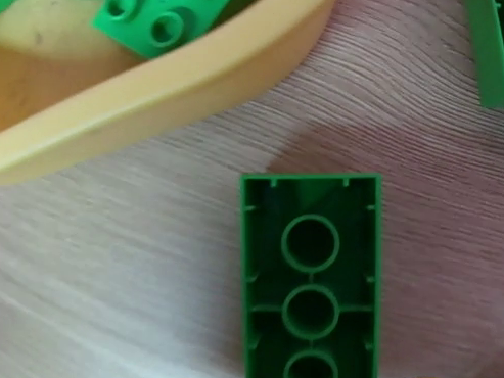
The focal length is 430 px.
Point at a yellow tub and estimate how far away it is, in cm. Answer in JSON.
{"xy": [20, 97], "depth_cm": 11.9}
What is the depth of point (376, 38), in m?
0.117
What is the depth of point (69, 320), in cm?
12.0
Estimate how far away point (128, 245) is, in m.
0.119
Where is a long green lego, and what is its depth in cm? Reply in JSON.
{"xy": [310, 227], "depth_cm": 10.0}
